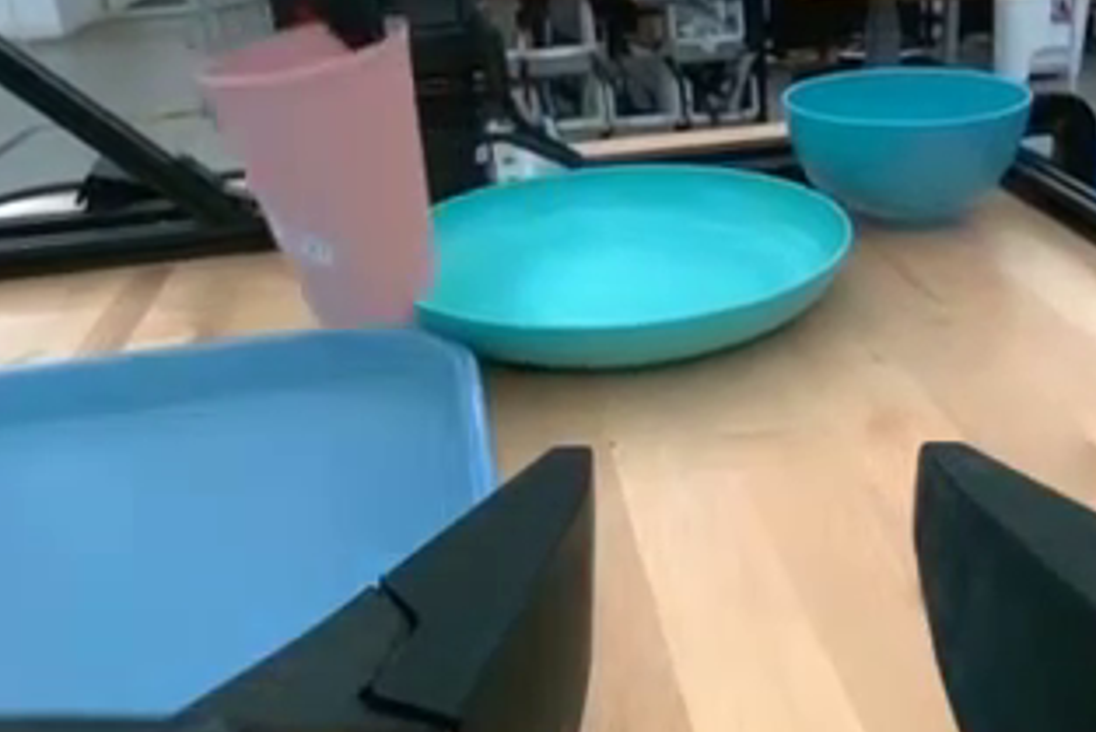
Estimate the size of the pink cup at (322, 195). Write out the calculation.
Actual span ~ 12.6 cm
Edge pixels: (301, 30), (339, 328)
Apparent span = sqrt((339 - 301)**2 + (328 - 30)**2) = 300 px
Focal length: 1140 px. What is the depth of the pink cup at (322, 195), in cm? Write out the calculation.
Distance from the camera = focal length * actual span / apparent span = 1140 * 12.6 / 300 = 47.9 cm
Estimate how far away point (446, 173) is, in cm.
72.6
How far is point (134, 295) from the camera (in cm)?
65.8
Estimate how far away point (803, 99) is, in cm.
74.8
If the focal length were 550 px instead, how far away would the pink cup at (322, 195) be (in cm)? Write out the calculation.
Distance from the camera = focal length * actual span / apparent span = 550 * 12.6 / 300 = 23.1 cm
